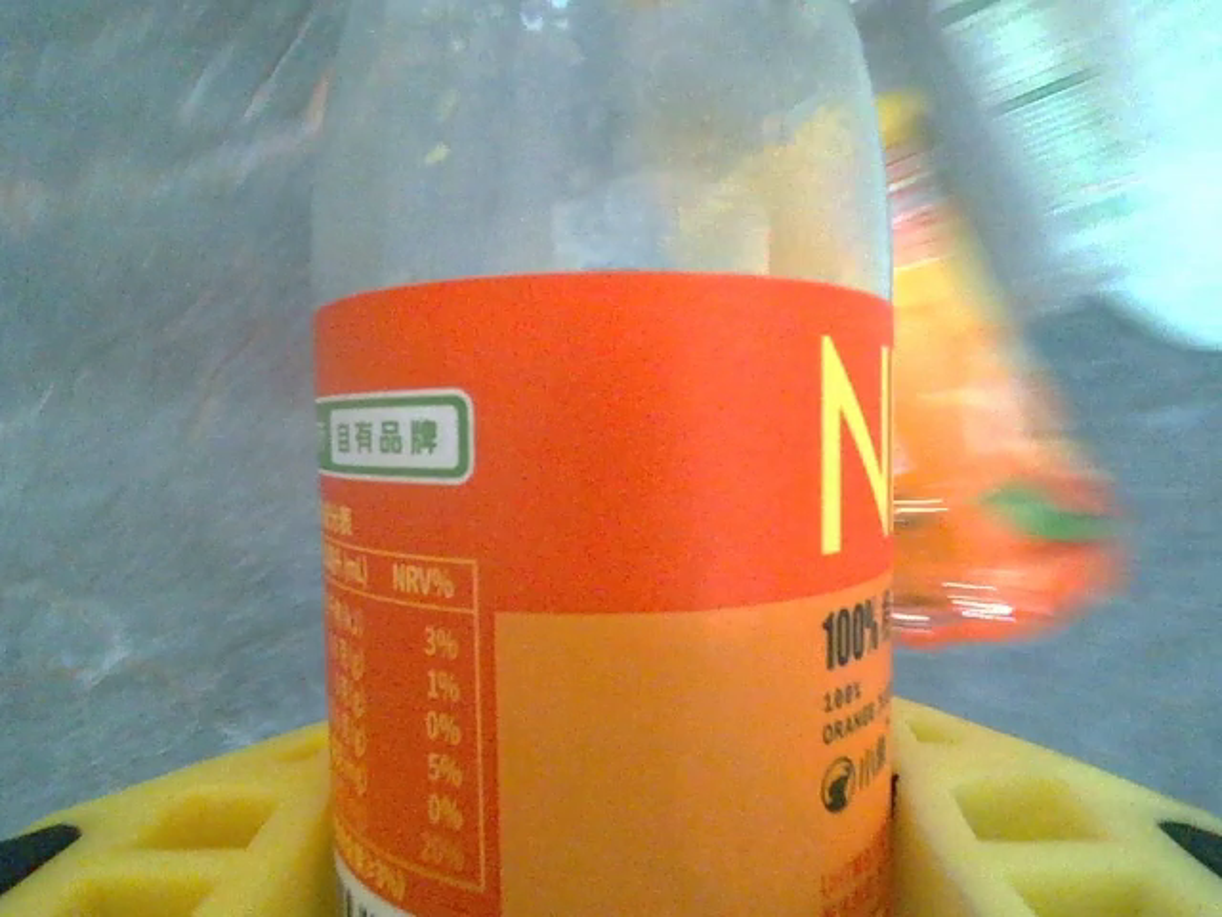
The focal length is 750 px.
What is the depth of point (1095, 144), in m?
0.196
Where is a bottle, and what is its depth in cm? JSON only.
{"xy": [604, 234], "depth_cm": 5.7}
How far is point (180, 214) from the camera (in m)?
0.173
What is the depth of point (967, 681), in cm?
22.9
